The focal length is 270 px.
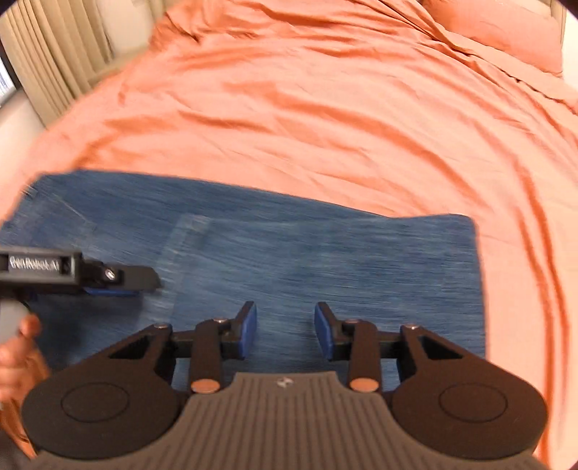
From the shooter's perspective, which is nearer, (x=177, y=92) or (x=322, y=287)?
(x=322, y=287)

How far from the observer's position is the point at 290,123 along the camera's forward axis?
0.339m

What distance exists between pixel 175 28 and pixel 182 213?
0.899 m

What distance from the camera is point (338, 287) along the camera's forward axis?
0.212 meters

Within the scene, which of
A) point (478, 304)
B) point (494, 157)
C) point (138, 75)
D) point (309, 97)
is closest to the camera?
point (478, 304)

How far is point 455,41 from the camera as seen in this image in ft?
1.585

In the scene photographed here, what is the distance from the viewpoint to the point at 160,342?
0.076 meters

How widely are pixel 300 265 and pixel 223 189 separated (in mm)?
127

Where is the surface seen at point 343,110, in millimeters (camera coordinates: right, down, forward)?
(80, -185, 338)

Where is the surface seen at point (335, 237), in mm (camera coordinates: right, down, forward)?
(44, -5, 237)

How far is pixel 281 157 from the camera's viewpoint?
0.309 metres

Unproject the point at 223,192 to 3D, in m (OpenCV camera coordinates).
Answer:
(-0.069, -0.055, 0.285)

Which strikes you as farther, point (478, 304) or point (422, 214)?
point (422, 214)

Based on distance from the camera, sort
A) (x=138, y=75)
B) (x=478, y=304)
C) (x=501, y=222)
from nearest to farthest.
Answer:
(x=478, y=304) < (x=501, y=222) < (x=138, y=75)

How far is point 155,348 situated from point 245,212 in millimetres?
207

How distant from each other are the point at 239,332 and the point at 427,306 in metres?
0.167

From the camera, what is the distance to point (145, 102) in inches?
16.57

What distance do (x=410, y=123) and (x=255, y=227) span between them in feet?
0.854

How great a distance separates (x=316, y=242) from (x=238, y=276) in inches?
2.92

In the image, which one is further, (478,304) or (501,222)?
(501,222)

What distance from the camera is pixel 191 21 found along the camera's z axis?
0.656m

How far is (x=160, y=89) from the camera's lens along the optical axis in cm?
46.0

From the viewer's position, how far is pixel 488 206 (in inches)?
9.49
